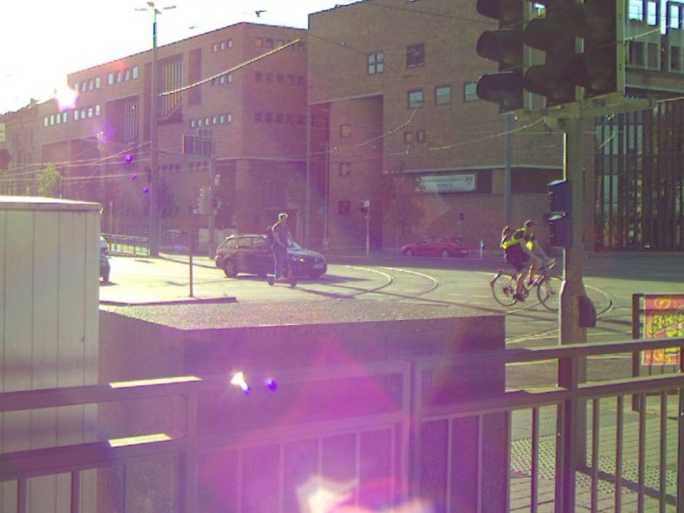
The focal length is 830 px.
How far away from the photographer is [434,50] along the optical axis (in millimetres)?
69492

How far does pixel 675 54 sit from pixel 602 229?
16.4m

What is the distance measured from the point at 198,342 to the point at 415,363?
280 centimetres

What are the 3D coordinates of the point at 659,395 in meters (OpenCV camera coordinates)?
(2.83, 1.21, 8.50)

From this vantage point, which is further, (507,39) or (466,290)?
(466,290)

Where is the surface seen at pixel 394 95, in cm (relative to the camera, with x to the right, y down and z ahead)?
(416, -1313, 7194)

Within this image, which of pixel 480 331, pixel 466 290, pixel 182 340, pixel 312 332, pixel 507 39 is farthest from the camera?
pixel 466 290

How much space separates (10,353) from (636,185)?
67506mm

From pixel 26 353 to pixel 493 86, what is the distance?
21.4 ft

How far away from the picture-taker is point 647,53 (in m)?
75.2

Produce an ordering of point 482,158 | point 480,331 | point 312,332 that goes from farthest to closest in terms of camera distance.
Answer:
point 482,158 > point 480,331 > point 312,332

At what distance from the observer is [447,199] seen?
69.2 metres

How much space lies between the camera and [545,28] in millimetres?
5164

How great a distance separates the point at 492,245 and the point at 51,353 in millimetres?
11623

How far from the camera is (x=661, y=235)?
7177cm

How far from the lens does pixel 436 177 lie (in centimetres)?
6990

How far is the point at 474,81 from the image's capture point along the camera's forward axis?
18.7ft

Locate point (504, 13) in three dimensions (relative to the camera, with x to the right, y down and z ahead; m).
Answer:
(1.02, -1.51, 5.62)

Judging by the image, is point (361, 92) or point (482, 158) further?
point (361, 92)

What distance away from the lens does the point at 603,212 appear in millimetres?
70871

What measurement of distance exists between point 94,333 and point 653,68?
237ft

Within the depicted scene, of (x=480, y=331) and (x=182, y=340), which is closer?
(x=182, y=340)

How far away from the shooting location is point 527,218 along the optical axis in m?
66.6
